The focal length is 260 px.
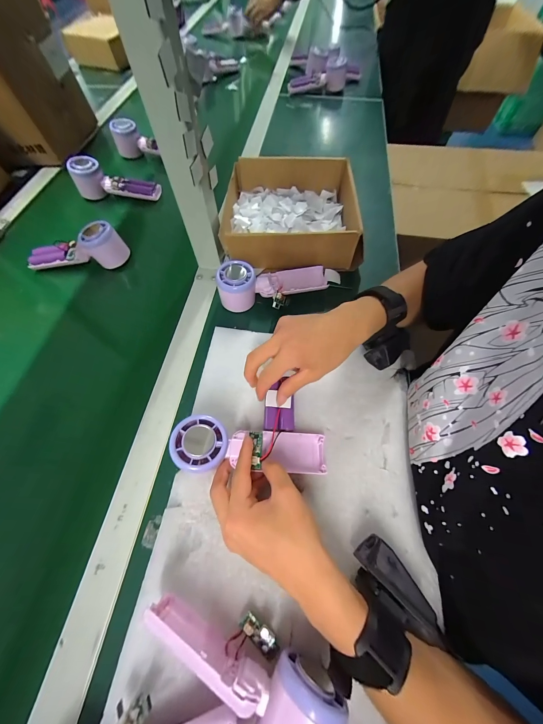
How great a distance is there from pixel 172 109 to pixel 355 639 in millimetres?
477

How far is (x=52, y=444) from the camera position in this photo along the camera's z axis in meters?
0.50

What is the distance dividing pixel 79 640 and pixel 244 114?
59.11 inches

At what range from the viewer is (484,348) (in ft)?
0.71

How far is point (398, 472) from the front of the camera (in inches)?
11.29

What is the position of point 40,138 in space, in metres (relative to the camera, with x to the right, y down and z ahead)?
(-0.489, -0.472, 0.548)

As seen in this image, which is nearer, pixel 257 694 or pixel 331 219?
pixel 257 694

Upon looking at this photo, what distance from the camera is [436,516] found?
9.39 inches

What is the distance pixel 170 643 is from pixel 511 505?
26.8 cm

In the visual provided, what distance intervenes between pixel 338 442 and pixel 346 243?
287mm

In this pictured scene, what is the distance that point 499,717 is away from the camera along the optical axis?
179 mm

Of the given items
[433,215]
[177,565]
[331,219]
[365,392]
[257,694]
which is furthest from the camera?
[433,215]

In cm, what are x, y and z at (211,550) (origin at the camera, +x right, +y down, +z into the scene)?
(-6.1, 19.1, 26.2)

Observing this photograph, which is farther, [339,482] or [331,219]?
[331,219]

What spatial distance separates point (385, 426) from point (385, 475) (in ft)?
0.18

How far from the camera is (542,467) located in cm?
16.0

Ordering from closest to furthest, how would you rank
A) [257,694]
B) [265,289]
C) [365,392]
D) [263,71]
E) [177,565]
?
[257,694] < [177,565] < [365,392] < [265,289] < [263,71]

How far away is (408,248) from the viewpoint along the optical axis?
0.61m

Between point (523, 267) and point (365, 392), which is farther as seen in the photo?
point (365, 392)

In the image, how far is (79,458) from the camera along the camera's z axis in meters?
0.52

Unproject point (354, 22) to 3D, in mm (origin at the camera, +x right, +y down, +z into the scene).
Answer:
(275, -1119, 854)

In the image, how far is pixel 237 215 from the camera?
0.45 meters

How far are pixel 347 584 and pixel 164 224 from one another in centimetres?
64.3
